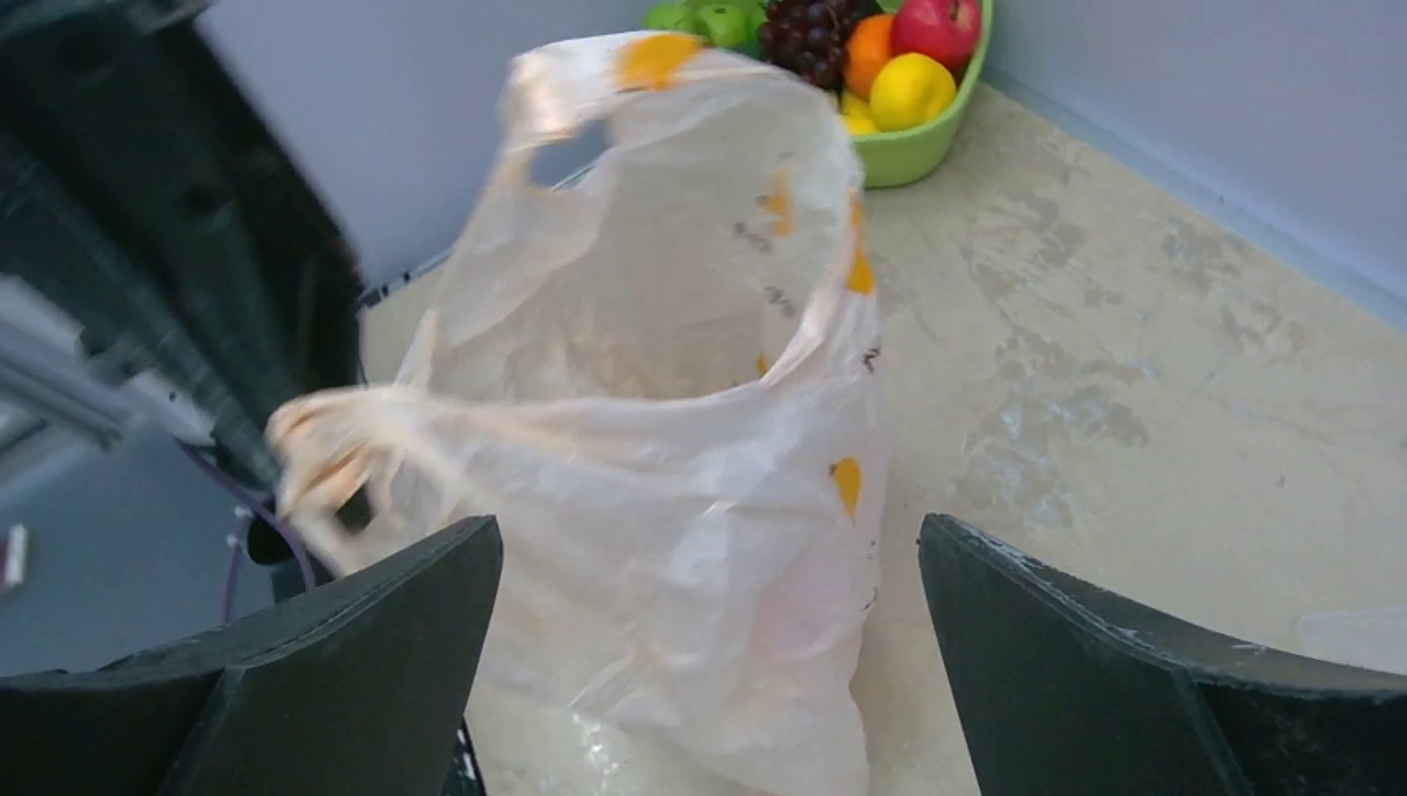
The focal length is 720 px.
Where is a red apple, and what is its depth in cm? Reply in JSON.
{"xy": [934, 32], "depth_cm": 61.2}
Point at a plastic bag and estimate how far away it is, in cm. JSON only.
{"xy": [578, 415], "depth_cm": 18.5}
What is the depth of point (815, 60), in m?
0.677
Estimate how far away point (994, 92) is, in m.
0.718
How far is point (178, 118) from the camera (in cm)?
15.4
